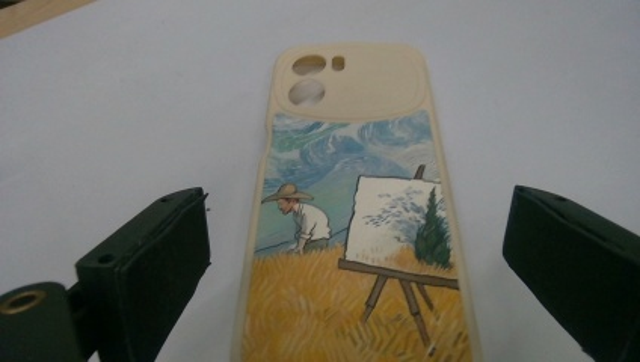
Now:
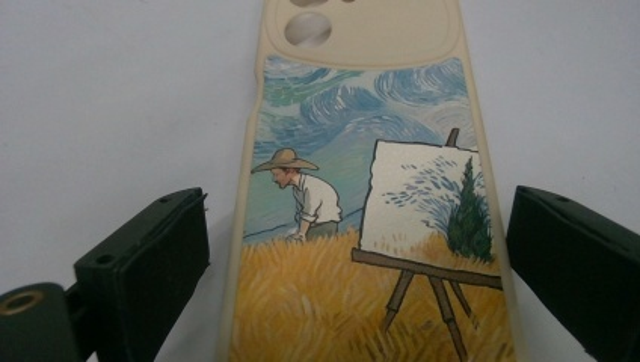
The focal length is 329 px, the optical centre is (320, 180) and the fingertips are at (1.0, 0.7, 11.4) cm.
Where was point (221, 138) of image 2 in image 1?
[238, 177]
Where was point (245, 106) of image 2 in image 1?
[257, 152]
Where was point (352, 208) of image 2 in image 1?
[339, 228]
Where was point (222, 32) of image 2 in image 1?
[240, 96]
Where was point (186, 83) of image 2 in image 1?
[211, 136]
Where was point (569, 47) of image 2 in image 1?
[521, 99]
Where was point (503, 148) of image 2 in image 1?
[466, 180]
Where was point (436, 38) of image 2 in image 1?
[408, 96]
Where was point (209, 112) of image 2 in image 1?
[228, 158]
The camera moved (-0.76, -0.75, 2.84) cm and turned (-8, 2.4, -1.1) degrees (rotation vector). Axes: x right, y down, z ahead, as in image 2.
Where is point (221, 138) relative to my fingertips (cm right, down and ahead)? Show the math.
Match in image 1: (238, 177)
Lens distortion: small
With the camera's turn undone = (238, 177) rotated by (8, -2.4, 1.1) degrees = (223, 129)
Shift in y = 129 - 138 = -9 px, too small to triangulate
Depth ≈ 12.2 cm
Right of the camera = (x - centre x) · depth / focal length = (221 - 320) · 12.2 / 329 = -3.7 cm
Down from the camera = (y - centre y) · depth / focal length = (138 - 180) · 12.2 / 329 = -1.6 cm
Offset = (right, down, depth) - fingertips = (-3.7, -1.6, 12.2) - (1.0, 0.7, 11.4) = (-4.7, -2.3, 0.8) cm
Would closing now pinch that exact spot? no
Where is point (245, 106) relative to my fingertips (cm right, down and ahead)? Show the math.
Match in image 1: (257, 152)
Lens distortion: small
With the camera's turn undone = (257, 152) rotated by (8, -2.4, 1.1) degrees = (242, 103)
Shift in x = 242 - 245 = -3 px, too small to triangulate
Depth ≈ 12.8 cm
Right of the camera = (x - centre x) · depth / focal length = (245 - 320) · 12.8 / 329 = -2.9 cm
Down from the camera = (y - centre y) · depth / focal length = (106 - 180) · 12.8 / 329 = -2.9 cm
Offset = (right, down, depth) - fingertips = (-2.9, -2.9, 12.8) - (1.0, 0.7, 11.4) = (-3.9, -3.6, 1.4) cm
Would closing now pinch that exact spot? no
